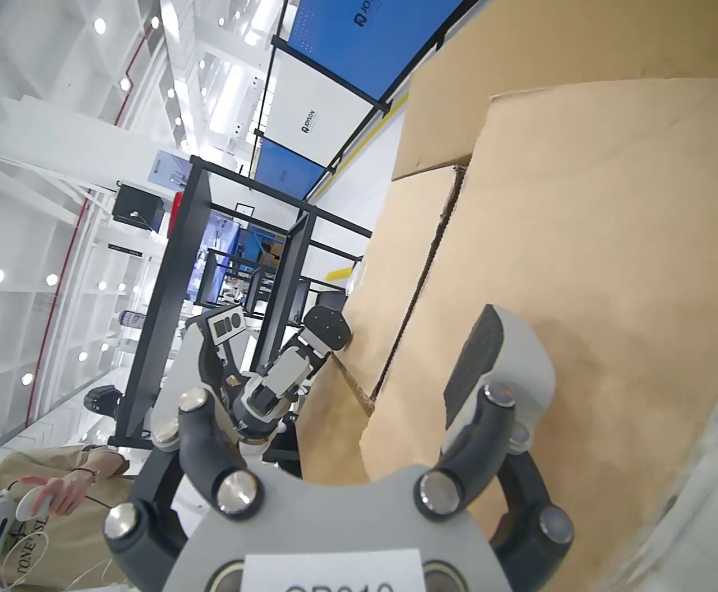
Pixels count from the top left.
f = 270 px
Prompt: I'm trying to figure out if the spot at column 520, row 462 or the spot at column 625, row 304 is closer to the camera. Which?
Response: spot at column 520, row 462

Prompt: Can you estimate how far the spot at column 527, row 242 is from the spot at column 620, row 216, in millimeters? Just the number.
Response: 41

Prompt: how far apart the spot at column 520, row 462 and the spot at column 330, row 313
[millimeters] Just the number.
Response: 257

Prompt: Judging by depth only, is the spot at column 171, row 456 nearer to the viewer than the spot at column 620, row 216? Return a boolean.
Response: True

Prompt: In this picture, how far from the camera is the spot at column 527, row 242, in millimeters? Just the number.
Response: 142

